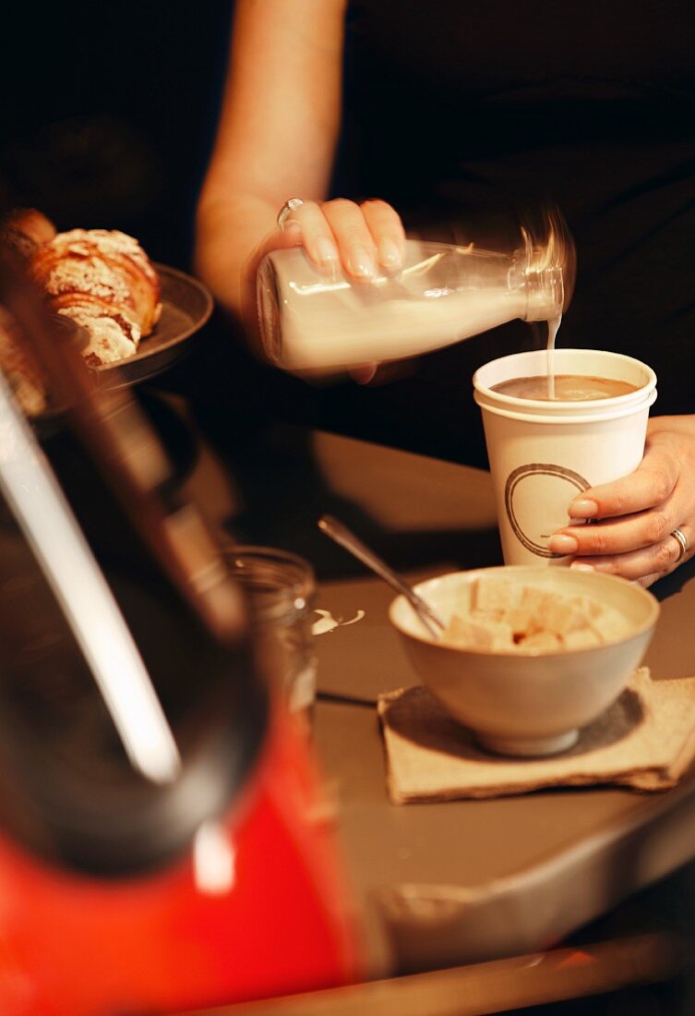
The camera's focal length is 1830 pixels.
**How wide is the glass milk bottle where the fingers would close on it?**
5.5 cm.

**For a two-finger grasp, how wide is the white paper cup?**
8.0 cm.

**Report the depth value at the metal spoon.**
80.4 cm.

**Tell me the actual length of the white paper cup.**
11.2 cm.

**How far from the camera would you say the glass jar is?**
73.8 cm.

**How much does the glass milk bottle measure along its longest side?**
15.8 cm.

